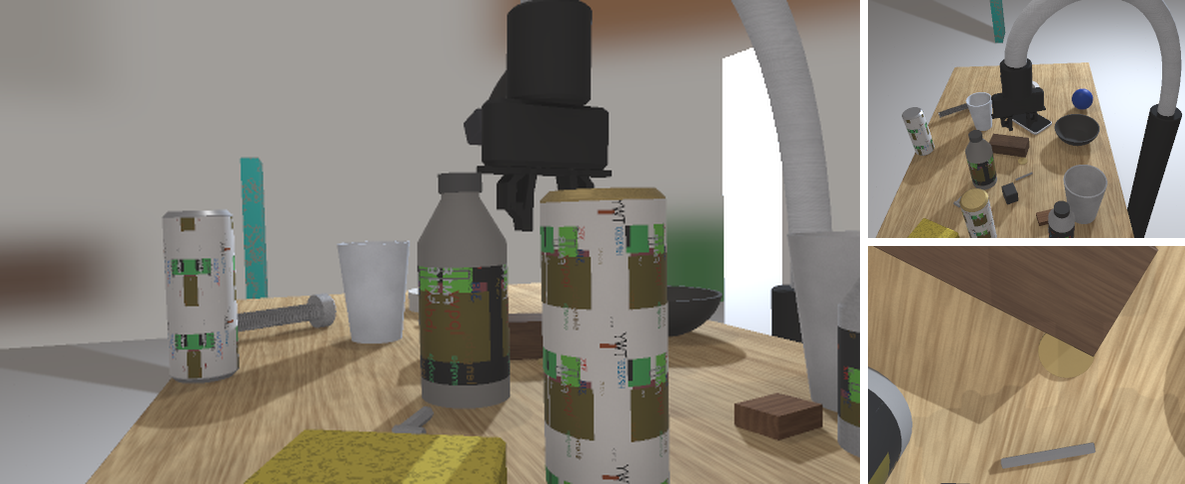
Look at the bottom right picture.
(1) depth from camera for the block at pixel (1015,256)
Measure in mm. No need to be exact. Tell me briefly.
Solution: The block at pixel (1015,256) has a depth from the camera of 159 mm.
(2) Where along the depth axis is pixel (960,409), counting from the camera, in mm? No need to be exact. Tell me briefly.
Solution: Pixel (960,409) appears at a camera distance of 225 mm.
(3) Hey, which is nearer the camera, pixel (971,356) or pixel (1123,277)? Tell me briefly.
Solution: Looking at pixel (971,356) and pixel (1123,277), what sits nearer the lens is pixel (1123,277).
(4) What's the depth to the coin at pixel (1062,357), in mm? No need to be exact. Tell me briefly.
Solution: In this image, the depth of the coin at pixel (1062,357) is roughly 206 mm.
